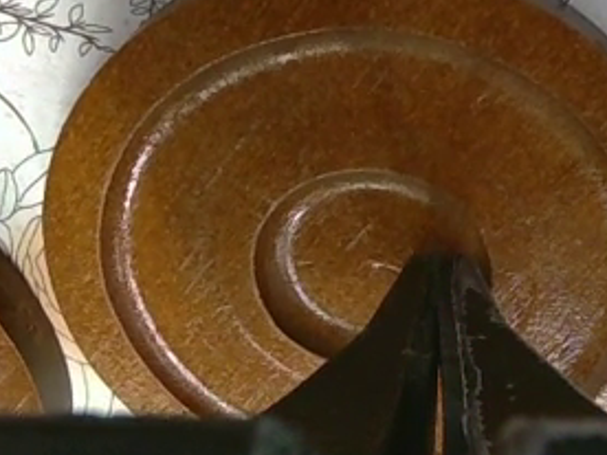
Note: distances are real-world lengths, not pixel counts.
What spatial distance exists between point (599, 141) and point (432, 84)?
28 millimetres

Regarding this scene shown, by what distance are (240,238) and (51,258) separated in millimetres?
34

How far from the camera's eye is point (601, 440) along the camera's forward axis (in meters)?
0.03

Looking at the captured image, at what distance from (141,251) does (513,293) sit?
6.4 cm

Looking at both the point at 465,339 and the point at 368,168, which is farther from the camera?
the point at 368,168

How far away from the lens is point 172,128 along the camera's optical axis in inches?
5.54

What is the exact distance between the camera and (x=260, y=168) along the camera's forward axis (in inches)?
5.57

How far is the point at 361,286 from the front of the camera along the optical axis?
5.95 inches

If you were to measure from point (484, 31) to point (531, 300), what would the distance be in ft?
0.16

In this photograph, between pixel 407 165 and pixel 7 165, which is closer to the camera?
pixel 407 165

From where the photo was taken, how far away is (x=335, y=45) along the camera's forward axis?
0.13 metres

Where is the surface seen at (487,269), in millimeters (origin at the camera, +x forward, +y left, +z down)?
(144, -31, 7)

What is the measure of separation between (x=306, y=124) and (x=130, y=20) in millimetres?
32

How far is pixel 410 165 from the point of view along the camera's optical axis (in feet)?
0.45

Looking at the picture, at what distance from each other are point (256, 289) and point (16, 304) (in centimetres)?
4.6

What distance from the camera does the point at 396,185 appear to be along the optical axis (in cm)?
14.0

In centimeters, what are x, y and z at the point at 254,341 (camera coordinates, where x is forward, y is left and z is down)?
(15.9, 0.8, 2.0)

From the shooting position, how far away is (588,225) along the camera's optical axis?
136mm

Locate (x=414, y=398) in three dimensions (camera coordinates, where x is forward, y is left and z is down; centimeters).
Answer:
(9.0, -1.2, 1.8)

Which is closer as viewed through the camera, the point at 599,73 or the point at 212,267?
the point at 599,73

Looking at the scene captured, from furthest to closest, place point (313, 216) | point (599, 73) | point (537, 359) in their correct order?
point (313, 216)
point (599, 73)
point (537, 359)

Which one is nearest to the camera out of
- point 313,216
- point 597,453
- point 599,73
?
point 597,453

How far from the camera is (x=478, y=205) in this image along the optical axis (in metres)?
0.14
